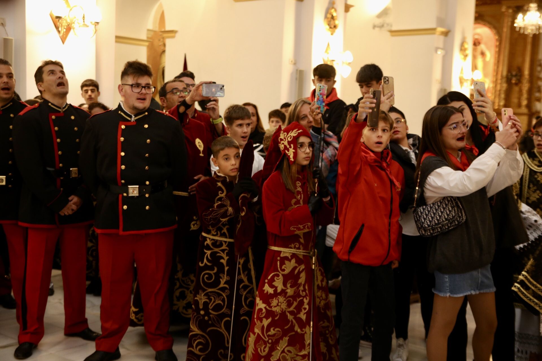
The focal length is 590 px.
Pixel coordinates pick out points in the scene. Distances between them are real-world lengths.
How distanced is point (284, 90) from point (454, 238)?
648cm

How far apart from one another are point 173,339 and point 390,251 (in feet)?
6.11

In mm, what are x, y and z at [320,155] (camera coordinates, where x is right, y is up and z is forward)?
(375, 190, 4410)

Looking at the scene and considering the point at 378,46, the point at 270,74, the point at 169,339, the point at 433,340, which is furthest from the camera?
the point at 378,46

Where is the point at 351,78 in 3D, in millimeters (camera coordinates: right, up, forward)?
(2092, 2639, 15141)

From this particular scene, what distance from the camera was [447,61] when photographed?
13188 mm

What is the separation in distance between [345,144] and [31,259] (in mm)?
2479

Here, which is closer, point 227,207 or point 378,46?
point 227,207

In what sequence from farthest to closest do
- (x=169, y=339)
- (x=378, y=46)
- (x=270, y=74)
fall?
(x=378, y=46) → (x=270, y=74) → (x=169, y=339)

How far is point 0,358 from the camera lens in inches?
162

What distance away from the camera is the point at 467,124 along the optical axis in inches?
152

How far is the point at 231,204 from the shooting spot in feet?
12.1

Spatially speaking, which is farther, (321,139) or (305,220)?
(321,139)

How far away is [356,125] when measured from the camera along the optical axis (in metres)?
3.26

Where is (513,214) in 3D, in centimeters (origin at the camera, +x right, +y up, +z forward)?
(150, -21, 361)

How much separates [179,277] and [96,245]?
159cm

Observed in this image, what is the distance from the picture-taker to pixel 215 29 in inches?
466

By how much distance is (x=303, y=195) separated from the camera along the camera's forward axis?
3680 millimetres

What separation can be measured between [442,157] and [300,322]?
4.32ft

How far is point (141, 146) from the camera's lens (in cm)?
389

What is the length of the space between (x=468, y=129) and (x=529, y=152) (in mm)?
513

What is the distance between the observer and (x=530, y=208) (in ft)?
12.8

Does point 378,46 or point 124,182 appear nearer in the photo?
point 124,182
